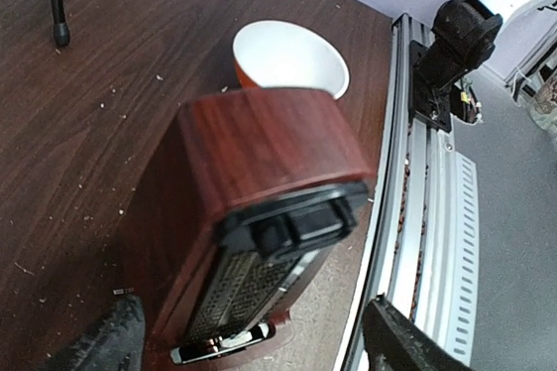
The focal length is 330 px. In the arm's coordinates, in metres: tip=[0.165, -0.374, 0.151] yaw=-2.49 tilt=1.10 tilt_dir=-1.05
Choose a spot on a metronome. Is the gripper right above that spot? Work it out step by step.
Metronome: pixel (261, 187)
Spot straight below the gripper: (220, 335)
Gap right in the picture ≈ -0.012 m (as if seen from straight overhead; perspective puts the point's pixel right of the landing spot)
Gap up in the picture ≈ 0.013 m
Picture right, in the arm's axes = (cos(yaw), sin(yaw)) = (cos(-2.49), sin(-2.49)) = (-0.795, -0.606)
Picture up, in the arm's axes = (-sin(yaw), cos(yaw)) = (0.606, -0.795)
Move = gap right · picture right + gap up · picture up = -0.012 · (-0.795, -0.606) + 0.013 · (0.606, -0.795) = (0.017, -0.003) m
Goal = tip + move = (0.165, -0.374) + (0.017, -0.003) = (0.182, -0.377) m
Length of the move = √(0.017² + (-0.003)²) = 0.017 m
Lined up (within 0.02 m)? 0.017 < 0.02, so yes
